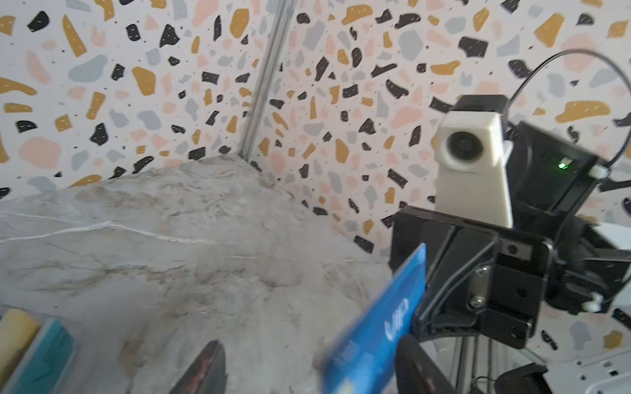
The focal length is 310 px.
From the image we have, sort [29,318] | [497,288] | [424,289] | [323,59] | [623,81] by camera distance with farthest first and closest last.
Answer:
[323,59] → [623,81] → [29,318] → [497,288] → [424,289]

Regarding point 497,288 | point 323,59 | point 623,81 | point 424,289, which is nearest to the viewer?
point 424,289

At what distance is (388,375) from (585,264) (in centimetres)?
24.9

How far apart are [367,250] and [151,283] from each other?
538mm

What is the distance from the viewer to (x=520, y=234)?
210mm

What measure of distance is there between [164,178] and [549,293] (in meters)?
0.675

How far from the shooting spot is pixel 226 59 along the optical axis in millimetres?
715

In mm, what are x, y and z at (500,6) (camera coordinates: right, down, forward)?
(357, -344, 586)

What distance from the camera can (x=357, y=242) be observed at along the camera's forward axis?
85.0 cm

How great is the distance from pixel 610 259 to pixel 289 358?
387 millimetres

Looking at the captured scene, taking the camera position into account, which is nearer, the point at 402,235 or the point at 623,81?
the point at 402,235

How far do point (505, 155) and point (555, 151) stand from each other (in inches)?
3.15

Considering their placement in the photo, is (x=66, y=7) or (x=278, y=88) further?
(x=278, y=88)

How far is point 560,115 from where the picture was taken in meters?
0.587

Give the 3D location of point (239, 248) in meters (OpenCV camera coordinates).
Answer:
(-0.146, 0.091, 0.593)

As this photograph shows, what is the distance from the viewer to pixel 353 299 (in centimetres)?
61.0

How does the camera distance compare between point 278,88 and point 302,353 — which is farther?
point 278,88

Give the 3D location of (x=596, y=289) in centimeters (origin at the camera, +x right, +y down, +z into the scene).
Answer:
(24.3, 7.4, 27.5)

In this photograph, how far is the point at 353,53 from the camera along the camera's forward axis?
0.733 metres

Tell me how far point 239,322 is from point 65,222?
0.314 metres

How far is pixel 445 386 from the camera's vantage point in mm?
75

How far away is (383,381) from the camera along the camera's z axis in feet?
0.437

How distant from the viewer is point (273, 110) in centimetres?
87.9
